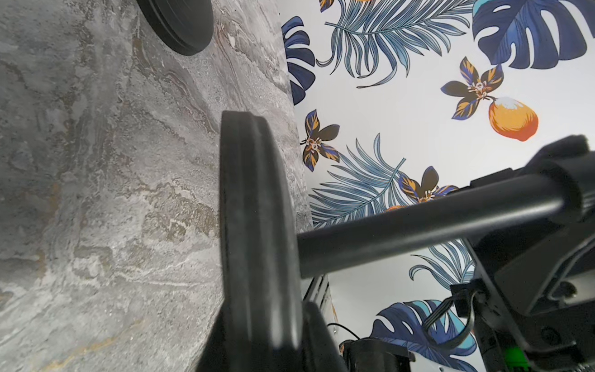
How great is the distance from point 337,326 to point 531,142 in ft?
1.794

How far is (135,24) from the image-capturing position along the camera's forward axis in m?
0.216

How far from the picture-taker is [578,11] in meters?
0.577

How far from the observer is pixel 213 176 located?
30.8 centimetres

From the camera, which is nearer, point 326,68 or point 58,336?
point 58,336

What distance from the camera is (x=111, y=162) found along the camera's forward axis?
0.614 feet

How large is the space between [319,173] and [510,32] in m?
0.468

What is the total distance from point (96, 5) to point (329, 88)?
572mm

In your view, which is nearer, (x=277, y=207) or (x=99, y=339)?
(x=277, y=207)

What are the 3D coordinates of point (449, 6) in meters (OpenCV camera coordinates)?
(0.317, -0.354, 0.625)

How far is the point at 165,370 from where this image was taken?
0.729ft

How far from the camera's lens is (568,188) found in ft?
0.403

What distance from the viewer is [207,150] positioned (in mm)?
301

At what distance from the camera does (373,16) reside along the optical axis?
0.664m

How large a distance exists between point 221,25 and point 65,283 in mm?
319

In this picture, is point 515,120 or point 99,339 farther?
point 515,120

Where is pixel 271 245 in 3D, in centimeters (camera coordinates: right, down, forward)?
(-0.6, 1.2, 7.0)

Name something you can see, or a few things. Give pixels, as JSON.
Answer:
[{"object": "pole", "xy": [433, 220]}]
